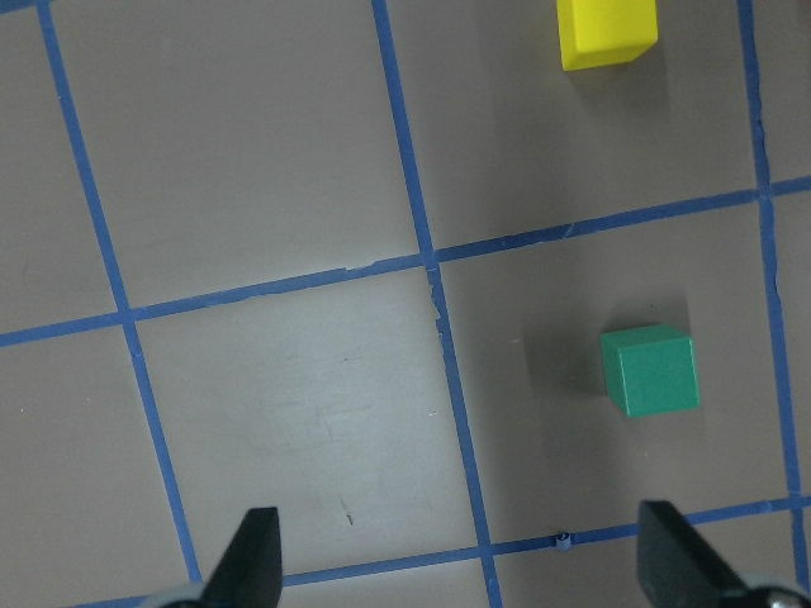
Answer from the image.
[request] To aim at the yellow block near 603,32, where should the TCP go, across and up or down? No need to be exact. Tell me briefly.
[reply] Translate 104 millimetres to the right and 201 millimetres up.
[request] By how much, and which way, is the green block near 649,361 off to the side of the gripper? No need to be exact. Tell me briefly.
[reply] 145 millimetres to the right or so.
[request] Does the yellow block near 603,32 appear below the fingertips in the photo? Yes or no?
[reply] No.
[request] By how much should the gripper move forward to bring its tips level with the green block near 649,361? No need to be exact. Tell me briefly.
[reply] Around 231 millimetres forward.
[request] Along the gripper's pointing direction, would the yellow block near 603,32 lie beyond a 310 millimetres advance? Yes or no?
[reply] No.
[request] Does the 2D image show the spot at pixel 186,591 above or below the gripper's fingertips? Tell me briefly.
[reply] The spot at pixel 186,591 appears below the gripper's fingertips in the 2D image.
